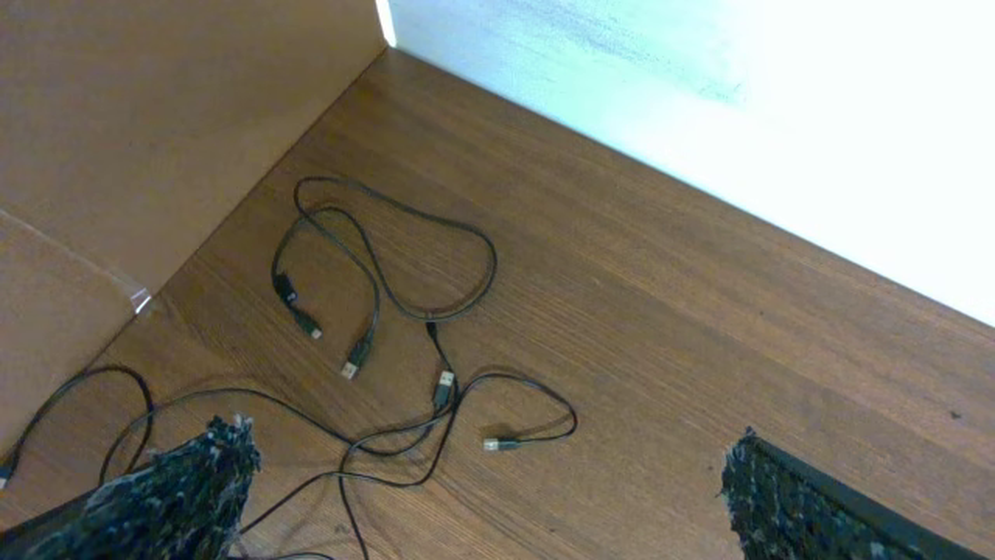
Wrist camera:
The gripper tips — how far from the small connector at (x=495, y=444)? 37.6 cm
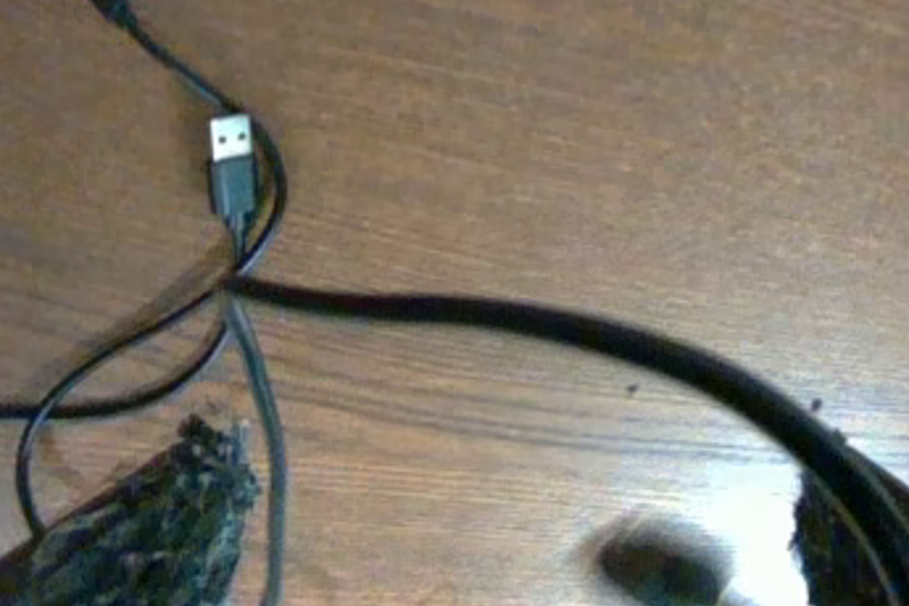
The gripper tips — how far from the small connector at (x=230, y=127)? 19.1 cm
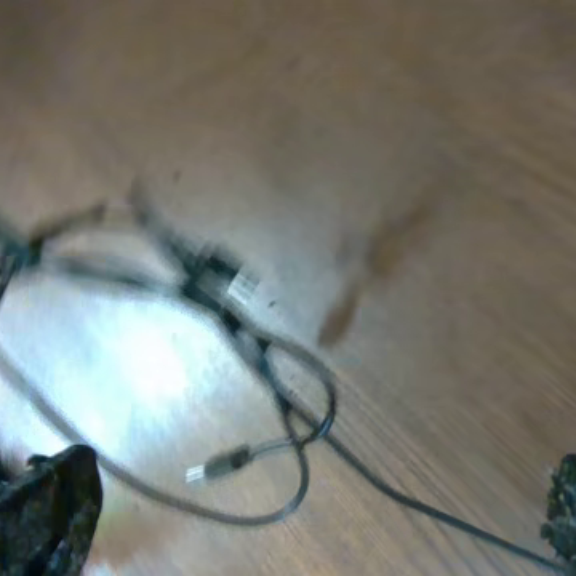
The gripper tips — how far from the small connector at (x=231, y=461)? 27.0 cm
